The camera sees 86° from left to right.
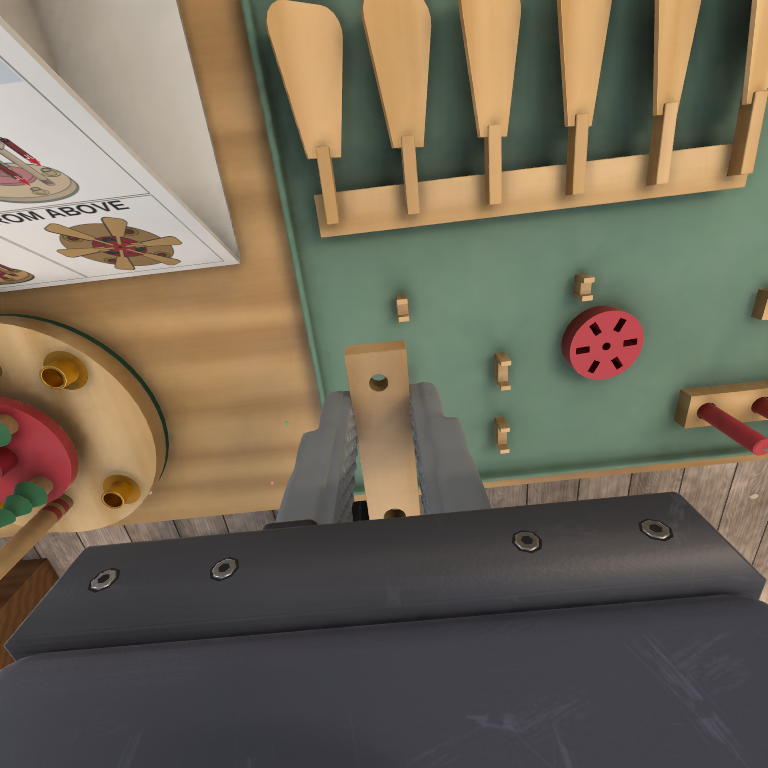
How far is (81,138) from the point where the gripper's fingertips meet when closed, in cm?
16.4

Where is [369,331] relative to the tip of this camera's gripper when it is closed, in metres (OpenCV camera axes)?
(-0.011, -0.051, 0.160)

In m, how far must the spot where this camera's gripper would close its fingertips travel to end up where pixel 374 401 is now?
0.012

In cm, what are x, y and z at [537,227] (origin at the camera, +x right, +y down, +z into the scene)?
(11.0, -11.2, 29.4)

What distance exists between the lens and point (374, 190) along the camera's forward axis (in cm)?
26.6

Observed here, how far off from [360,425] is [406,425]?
0.69 inches

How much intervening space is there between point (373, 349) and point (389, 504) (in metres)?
0.069

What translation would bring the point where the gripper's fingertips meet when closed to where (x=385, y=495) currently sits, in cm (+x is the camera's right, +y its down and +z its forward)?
(0.1, 3.7, 0.8)

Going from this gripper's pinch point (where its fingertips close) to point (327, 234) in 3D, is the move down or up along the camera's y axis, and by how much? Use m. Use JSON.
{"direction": "up", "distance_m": 0.111}

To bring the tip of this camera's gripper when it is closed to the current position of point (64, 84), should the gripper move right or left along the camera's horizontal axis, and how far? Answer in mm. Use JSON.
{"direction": "left", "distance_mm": 111}

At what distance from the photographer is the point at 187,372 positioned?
34.2 centimetres

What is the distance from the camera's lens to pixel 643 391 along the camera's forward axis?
0.351 meters

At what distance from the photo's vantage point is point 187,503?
39.8cm

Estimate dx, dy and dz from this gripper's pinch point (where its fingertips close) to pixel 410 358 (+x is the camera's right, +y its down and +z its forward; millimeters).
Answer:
(22, -31, 171)

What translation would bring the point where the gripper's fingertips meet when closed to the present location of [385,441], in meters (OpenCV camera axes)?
(0.001, 0.012, -0.003)

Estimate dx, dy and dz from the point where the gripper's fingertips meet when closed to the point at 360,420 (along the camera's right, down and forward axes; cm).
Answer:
(-0.8, 0.4, -0.7)

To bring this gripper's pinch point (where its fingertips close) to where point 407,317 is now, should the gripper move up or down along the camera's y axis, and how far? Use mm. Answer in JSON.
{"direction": "up", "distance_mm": 59}

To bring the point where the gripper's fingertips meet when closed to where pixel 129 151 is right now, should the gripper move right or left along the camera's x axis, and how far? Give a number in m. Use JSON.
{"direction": "left", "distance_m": 0.110}

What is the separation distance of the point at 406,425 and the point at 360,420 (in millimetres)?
18

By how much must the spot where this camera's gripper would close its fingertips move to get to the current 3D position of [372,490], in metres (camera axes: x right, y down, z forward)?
(-0.004, 0.034, 0.007)
